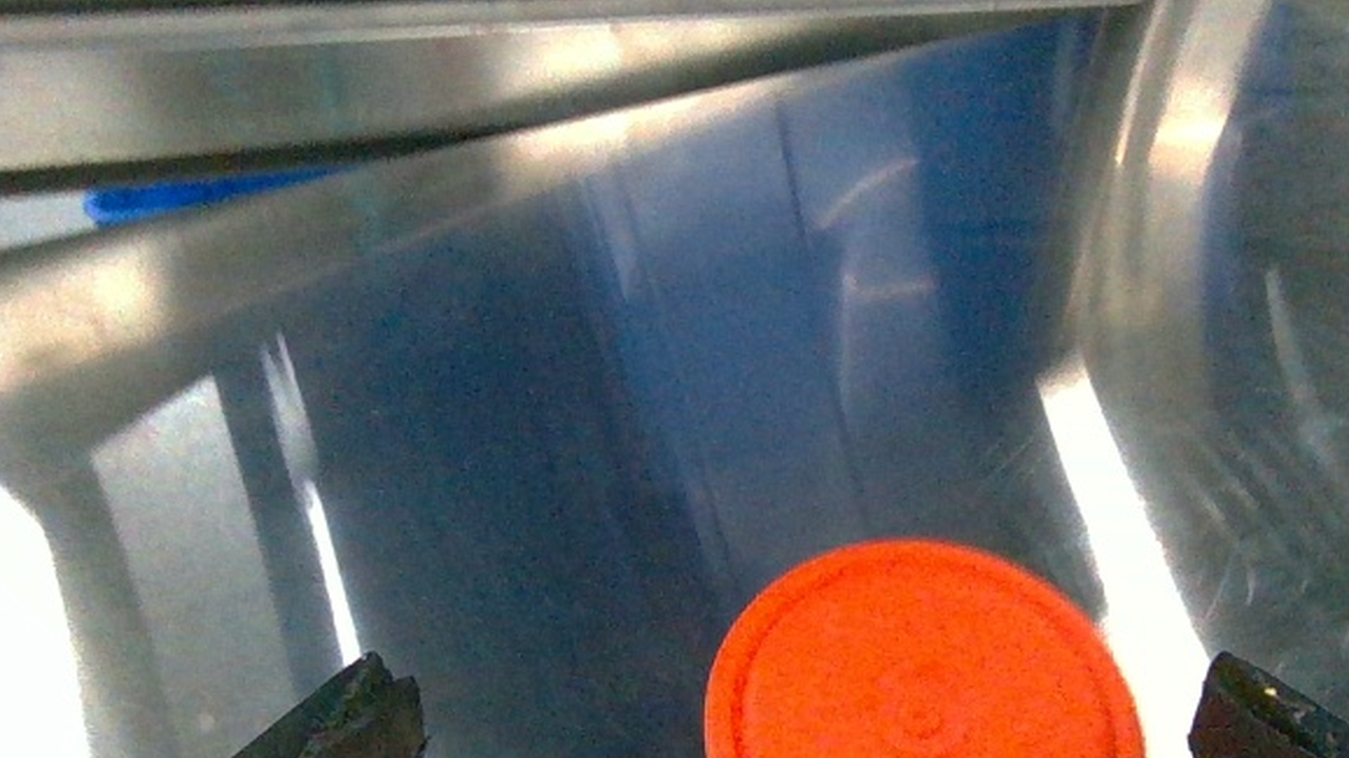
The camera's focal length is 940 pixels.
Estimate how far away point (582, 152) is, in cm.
36.7
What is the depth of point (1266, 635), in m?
0.210
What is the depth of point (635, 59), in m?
0.389
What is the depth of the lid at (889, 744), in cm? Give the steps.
Physical size ≈ 4.4 cm
Endpoints: (708, 744), (1140, 744)
Size in pixels = 1140 − 708 = 432 px
Distance = focal length × physical size / size in pixels = 940 × 4.4 / 432 = 9.6 cm
